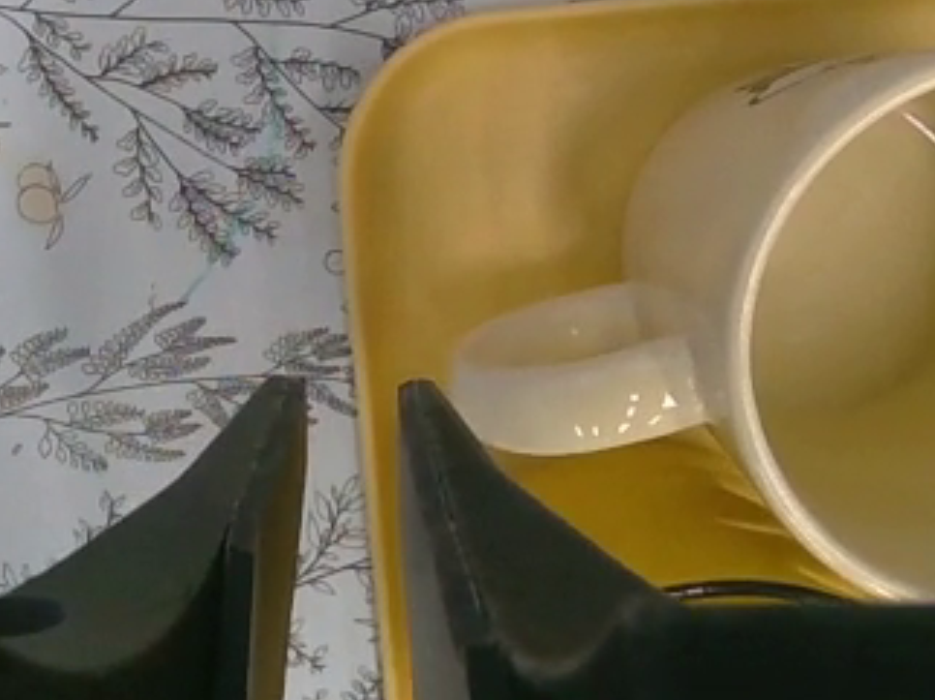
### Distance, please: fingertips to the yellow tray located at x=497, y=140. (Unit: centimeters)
11 centimeters

